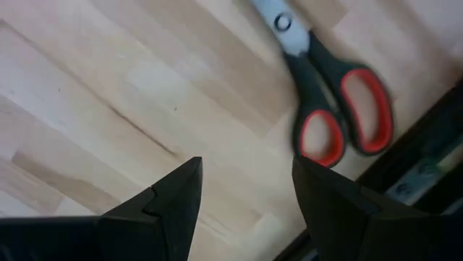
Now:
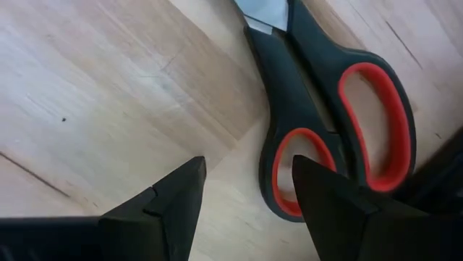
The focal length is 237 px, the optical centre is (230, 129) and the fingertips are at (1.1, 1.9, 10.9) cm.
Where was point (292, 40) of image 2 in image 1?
[311, 56]
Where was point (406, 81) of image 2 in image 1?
[389, 77]
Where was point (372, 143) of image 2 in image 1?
[366, 120]
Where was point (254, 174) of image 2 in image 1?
[288, 141]
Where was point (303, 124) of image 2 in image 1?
[319, 107]
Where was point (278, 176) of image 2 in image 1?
[305, 144]
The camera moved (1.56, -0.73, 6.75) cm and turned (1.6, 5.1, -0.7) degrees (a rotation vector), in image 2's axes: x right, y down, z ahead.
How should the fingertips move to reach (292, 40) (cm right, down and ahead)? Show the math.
Same point in image 1: (311, 56)
Lens distortion: small
Corrected for the turn = (311, 56) rotated by (-1.6, -5.1, 0.7) degrees = (288, 66)
Parallax in y = 66 - 40 = 26 px
Pixels from centre = 66 - 129 = -63 px
Depth = (focal length * move down - pixels from centre * move ahead) / parallax = (237 * (-0.73) - (-63) * 6.75) / 26 = (-173.01 - (-425.25)) / 26 = 252.24 / 26 = 9.7 cm
Right of the camera = (x - centre x) * depth / focal length = (292 - 230) * 9.7 / 237 = 2.5 cm
Down from the camera = (y - centre y) * depth / focal length = (40 - 129) * 9.7 / 237 = -3.6 cm
Offset = (right, down, depth) - fingertips = (2.5, -3.6, 9.7) - (1.1, 1.9, 10.9) = (1.4, -5.5, -1.2) cm
Between the fingers? no
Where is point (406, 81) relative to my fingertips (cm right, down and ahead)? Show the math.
Same point in image 1: (389, 77)
Lens distortion: small
Corrected for the turn = (389, 77) rotated by (-1.6, -5.1, 0.7) degrees = (360, 88)
Parallax in x = 360 - 406 = -46 px
Pixels from centre = 360 - 230 = 130 px
Depth = (focal length * move right - pixels from centre * move ahead) / parallax = (237 * 1.56 - 130 * 6.75) / (-46) = (369.72 - 877.5) / (-46) = -507.78 / (-46) = 11.0 cm
Right of the camera = (x - centre x) * depth / focal length = (406 - 230) * 11.0 / 237 = 8.2 cm
Down from the camera = (y - centre y) * depth / focal length = (81 - 129) * 11.0 / 237 = -2.2 cm
Offset = (right, down, depth) - fingertips = (8.2, -2.2, 11.0) - (1.1, 1.9, 10.9) = (7.1, -4.1, 0.1) cm
Between the fingers? no
